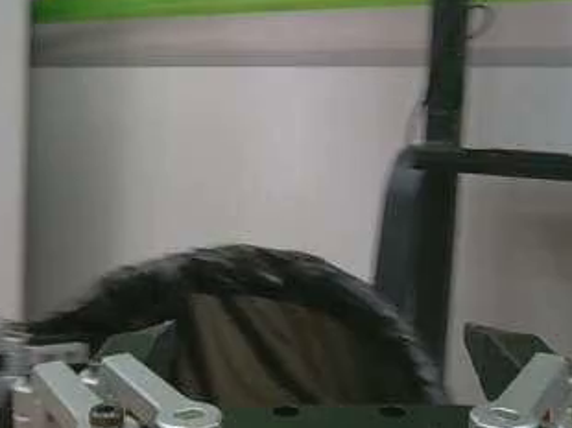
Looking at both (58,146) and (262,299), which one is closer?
(262,299)

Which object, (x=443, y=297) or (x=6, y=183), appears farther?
(x=6, y=183)

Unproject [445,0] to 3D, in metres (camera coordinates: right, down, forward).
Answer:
(0.187, -0.250, 0.834)

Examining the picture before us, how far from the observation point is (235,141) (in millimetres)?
1186

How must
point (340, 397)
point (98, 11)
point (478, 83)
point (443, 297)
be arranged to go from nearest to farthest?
point (340, 397), point (443, 297), point (478, 83), point (98, 11)

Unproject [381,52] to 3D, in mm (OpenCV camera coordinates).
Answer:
(137, -234, 1038)

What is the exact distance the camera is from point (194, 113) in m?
1.226

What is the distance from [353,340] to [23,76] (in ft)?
2.904

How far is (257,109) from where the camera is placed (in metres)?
1.158

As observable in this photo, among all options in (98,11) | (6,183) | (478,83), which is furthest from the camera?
(98,11)

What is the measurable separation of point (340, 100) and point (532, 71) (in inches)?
11.05

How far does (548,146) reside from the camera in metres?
0.917

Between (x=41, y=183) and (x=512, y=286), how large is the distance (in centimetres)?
92.8

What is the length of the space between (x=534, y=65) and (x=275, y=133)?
0.405 m

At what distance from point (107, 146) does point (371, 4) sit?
573mm

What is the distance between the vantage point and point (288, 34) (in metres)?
1.114

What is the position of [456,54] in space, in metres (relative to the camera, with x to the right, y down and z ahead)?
(0.199, -0.187, 0.836)

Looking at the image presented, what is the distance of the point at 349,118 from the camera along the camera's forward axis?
107.4cm

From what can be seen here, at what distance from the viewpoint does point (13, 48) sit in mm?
1048

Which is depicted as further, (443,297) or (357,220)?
(357,220)

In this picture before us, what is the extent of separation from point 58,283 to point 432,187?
0.866 meters

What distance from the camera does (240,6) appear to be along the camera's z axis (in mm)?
1155

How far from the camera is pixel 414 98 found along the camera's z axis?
101.5 cm
